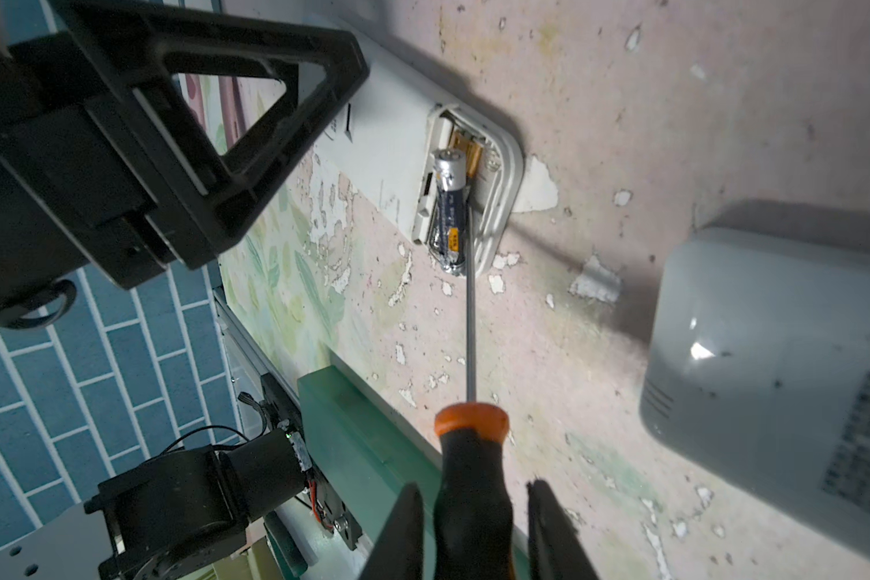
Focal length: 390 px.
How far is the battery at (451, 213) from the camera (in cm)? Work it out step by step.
True size ≈ 4.2 cm
Edge pixels: (451, 149), (451, 273)
Size in the image = 273 - 149 = 124 px
Distance from the camera = focal length * true size / size in the image = 390 * 4.2 / 124 = 13.2 cm
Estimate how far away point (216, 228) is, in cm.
11.7
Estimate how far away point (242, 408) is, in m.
0.631
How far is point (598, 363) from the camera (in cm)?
12.6
